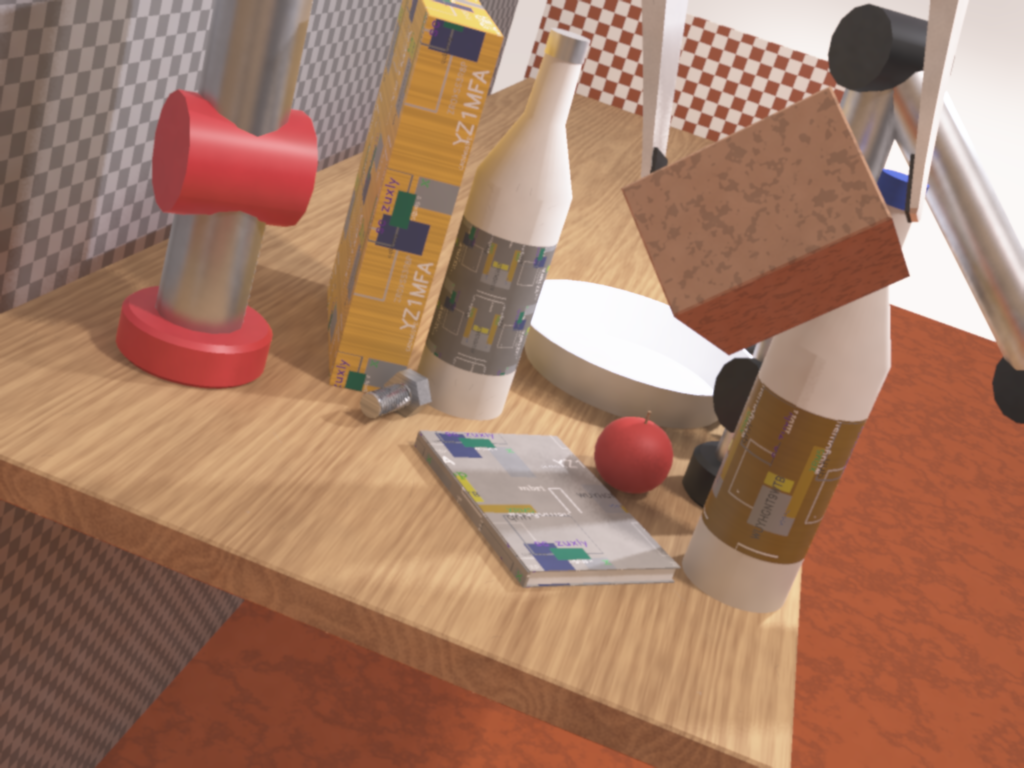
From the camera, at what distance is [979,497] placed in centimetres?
371.0

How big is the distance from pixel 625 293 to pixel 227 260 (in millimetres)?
496

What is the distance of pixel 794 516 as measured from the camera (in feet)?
2.789

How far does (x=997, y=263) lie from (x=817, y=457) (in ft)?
0.684

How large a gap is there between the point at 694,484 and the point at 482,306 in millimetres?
214

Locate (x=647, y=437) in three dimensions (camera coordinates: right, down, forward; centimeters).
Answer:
(10.1, 4.0, 96.3)

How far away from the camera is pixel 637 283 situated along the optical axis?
150.4cm

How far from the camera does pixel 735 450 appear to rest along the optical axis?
0.863 meters

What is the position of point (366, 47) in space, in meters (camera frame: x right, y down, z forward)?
(-0.198, -0.457, 1.763)

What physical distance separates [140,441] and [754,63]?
6.227ft

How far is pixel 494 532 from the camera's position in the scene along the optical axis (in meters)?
0.852

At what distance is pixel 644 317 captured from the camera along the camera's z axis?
1300 mm

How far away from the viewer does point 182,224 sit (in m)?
0.914

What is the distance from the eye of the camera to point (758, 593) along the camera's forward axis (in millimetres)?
873

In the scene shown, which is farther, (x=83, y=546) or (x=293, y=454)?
(x=83, y=546)

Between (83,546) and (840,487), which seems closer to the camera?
(83,546)

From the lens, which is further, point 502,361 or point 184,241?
point 502,361

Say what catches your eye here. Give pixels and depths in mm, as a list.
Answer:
- bottle (793, 444): 831 mm
- box (768, 226): 405 mm
